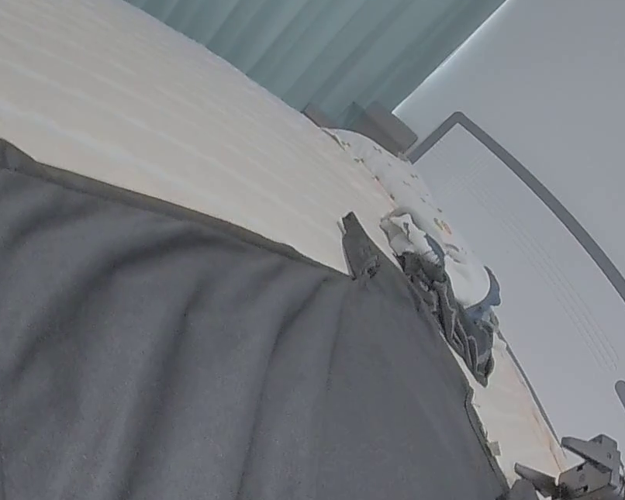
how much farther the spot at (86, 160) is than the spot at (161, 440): 11 cm
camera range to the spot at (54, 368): 11 cm
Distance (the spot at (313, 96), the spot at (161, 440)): 199 cm
